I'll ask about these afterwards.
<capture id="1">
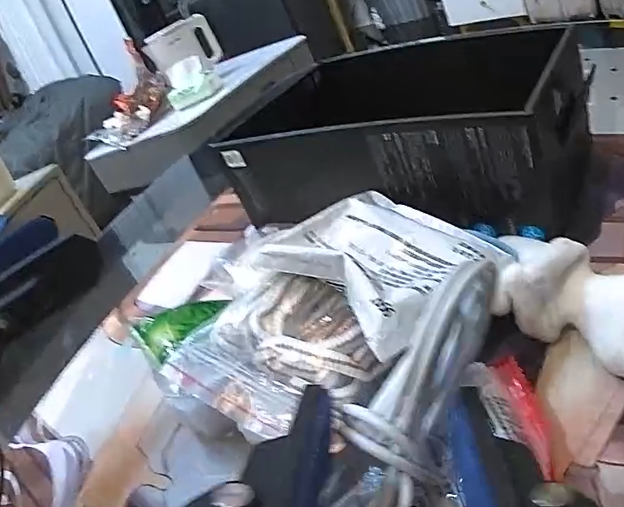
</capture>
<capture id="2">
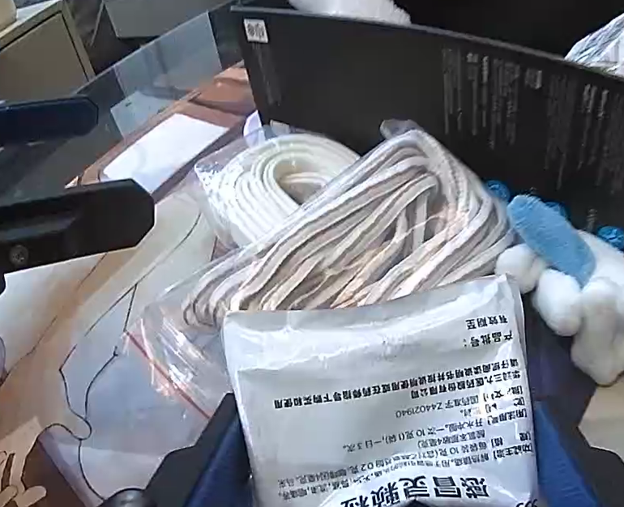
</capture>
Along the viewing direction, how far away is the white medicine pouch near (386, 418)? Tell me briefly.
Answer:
The depth is 110 millimeters.
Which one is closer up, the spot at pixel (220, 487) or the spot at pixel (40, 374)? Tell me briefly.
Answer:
The nearer one is the spot at pixel (220, 487).
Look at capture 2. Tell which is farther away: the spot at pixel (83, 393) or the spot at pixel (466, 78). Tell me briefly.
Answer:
That would be the spot at pixel (83, 393).
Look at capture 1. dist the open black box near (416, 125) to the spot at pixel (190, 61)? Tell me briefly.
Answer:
Roughly 1214 millimeters in a straight line.
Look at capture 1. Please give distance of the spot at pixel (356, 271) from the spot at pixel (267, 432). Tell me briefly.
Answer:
roughly 60 millimeters
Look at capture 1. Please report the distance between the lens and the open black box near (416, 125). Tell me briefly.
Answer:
190 millimeters or so.
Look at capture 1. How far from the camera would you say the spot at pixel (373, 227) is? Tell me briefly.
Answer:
Somewhere near 187 millimeters.
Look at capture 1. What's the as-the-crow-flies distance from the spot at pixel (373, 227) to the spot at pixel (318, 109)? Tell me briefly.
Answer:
About 169 millimeters apart.
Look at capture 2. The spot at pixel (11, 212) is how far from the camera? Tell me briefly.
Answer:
Around 108 millimeters.
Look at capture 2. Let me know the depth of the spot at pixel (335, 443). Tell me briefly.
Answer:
The camera is 108 millimeters from the spot at pixel (335, 443).
